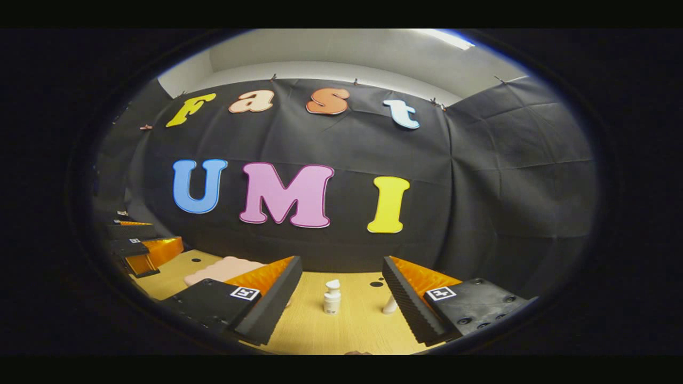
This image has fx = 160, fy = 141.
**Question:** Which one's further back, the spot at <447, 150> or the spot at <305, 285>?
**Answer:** The spot at <447, 150>.

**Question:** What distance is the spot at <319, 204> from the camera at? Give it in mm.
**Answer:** About 613 mm.

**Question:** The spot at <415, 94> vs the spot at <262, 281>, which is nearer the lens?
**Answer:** The spot at <262, 281>.

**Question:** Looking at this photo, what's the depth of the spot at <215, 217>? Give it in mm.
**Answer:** About 571 mm.

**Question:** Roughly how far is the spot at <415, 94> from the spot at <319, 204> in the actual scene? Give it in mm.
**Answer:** About 970 mm.

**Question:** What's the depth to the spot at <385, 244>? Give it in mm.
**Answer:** About 673 mm.

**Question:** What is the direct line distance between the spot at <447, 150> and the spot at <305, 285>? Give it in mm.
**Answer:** About 1017 mm.

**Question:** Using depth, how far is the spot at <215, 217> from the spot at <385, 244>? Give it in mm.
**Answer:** About 803 mm.

